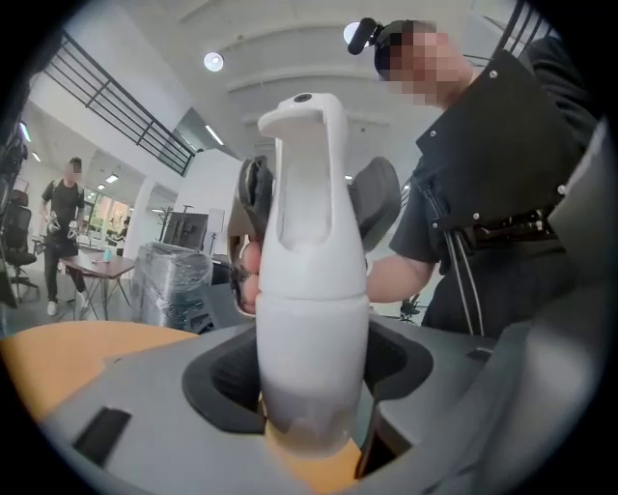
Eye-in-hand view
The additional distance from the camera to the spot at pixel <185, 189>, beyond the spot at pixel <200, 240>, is 3 feet.
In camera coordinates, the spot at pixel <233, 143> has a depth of 20 feet.
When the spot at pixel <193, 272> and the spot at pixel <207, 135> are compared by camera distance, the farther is the spot at pixel <207, 135>.
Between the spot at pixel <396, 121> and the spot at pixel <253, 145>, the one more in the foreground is the spot at pixel <396, 121>.
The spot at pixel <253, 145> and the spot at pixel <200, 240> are 24 feet apart.
